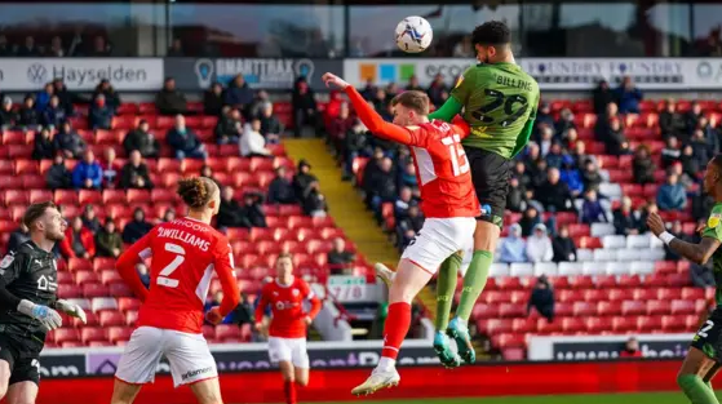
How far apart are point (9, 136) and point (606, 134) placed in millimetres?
12317

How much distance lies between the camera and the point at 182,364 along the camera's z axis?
10.9 meters

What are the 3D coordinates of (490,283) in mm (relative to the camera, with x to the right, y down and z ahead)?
(2343, 1476, 27788)

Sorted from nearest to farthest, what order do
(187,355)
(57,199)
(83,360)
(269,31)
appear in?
(187,355) < (83,360) < (57,199) < (269,31)

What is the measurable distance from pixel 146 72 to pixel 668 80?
39.5 feet

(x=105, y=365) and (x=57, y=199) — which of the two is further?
(x=57, y=199)

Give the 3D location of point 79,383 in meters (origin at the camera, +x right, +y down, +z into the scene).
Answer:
(-4.16, 2.69, 22.60)

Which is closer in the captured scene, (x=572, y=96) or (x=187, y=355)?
(x=187, y=355)

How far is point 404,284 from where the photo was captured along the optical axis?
37.7 ft

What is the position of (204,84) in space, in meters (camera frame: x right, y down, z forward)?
(-3.38, -2.54, 33.15)

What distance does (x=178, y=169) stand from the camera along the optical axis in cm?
2912

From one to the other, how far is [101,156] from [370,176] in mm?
5166

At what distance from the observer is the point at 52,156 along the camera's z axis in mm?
28797

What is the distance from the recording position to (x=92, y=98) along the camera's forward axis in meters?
30.8

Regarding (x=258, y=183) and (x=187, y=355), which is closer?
(x=187, y=355)

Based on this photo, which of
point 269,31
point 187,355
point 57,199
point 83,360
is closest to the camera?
point 187,355

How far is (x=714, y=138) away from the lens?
3173 cm

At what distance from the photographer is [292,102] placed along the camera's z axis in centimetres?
3238

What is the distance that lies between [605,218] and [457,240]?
18.9 m

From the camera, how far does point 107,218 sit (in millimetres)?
26128

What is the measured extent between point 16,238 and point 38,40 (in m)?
8.09

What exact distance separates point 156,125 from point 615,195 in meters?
9.42

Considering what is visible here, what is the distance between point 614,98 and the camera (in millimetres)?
33769
